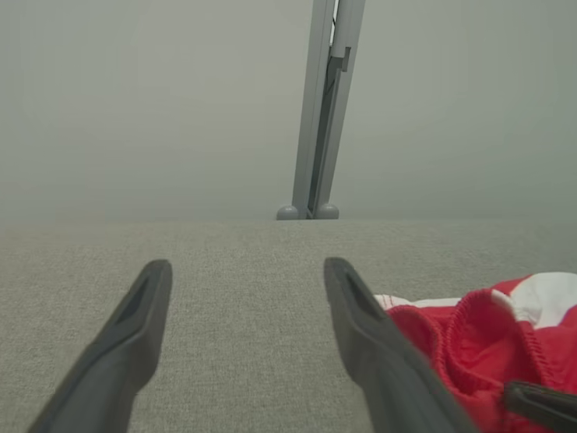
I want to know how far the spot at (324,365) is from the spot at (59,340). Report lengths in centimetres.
approx. 16.6 centimetres
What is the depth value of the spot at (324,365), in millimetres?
approx. 225 millimetres
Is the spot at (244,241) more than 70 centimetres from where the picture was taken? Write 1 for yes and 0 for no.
0
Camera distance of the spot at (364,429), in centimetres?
approx. 19.0 centimetres
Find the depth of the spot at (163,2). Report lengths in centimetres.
approx. 52.3 centimetres
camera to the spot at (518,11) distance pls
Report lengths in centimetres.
approx. 60.3 centimetres
